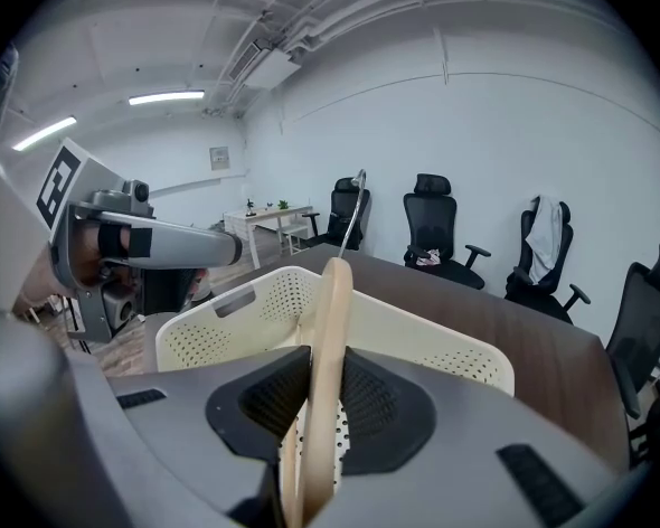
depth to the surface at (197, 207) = 3.37 m
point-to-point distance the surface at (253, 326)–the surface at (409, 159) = 1.92 m
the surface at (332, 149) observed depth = 2.02 m
